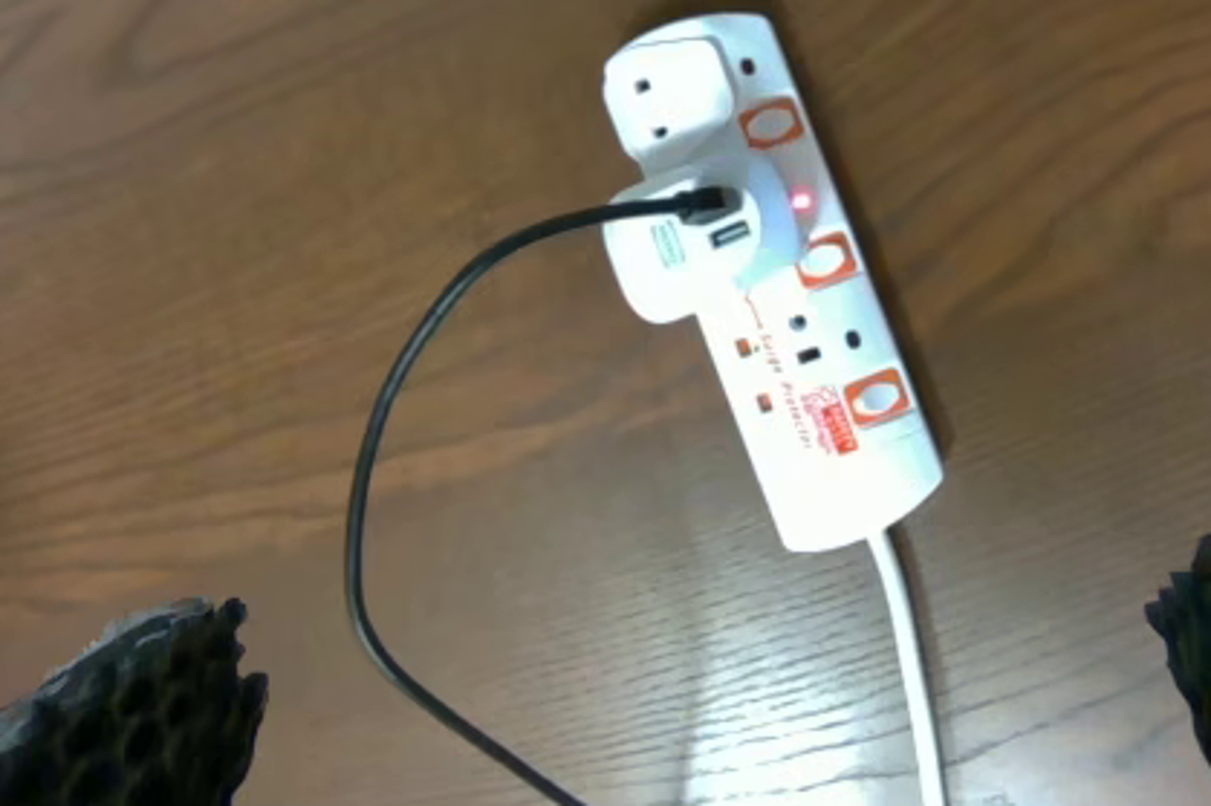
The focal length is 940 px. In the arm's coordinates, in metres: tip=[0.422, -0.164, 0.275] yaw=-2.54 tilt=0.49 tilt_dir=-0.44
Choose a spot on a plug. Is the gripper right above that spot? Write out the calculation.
Plug: at (695, 258)
Spot straight below the gripper: (857, 388)
Gap right in the image: about -0.053 m
Gap up in the image: about 0.046 m
Image right, in the arm's axes = (cos(yaw), sin(yaw)) = (cos(-2.54), sin(-2.54)) = (-0.824, -0.566)
Image up, in the arm's axes = (-sin(yaw), cos(yaw)) = (0.566, -0.824)
Move = gap right * image right + gap up * image up = -0.053 * (-0.824, -0.566) + 0.046 * (0.566, -0.824) = (0.070, -0.008) m
New position = tip + move = (0.422, -0.164) + (0.070, -0.008) = (0.492, -0.172) m
Length of the move = sqrt(0.070^2 + (-0.008)^2) = 0.070 m
Lined up (within 0.02 m)? 0.070 >= 0.02, so no
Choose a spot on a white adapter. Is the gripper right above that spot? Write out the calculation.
White adapter: at (752, 267)
Spot straight below the gripper: (857, 388)
Gap right in the image: about -0.033 m
Gap up in the image: about 0.043 m
Image right, in the arm's axes = (cos(yaw), sin(yaw)) = (cos(-2.54), sin(-2.54)) = (-0.824, -0.566)
Image up, in the arm's axes = (-sin(yaw), cos(yaw)) = (0.566, -0.824)
Move = gap right * image right + gap up * image up = -0.033 * (-0.824, -0.566) + 0.043 * (0.566, -0.824) = (0.052, -0.017) m
New position = tip + move = (0.422, -0.164) + (0.052, -0.017) = (0.474, -0.181) m
Length of the move = sqrt(0.052^2 + (-0.017)^2) = 0.055 m
Lined up (within 0.02 m)? 0.055 >= 0.02, so no
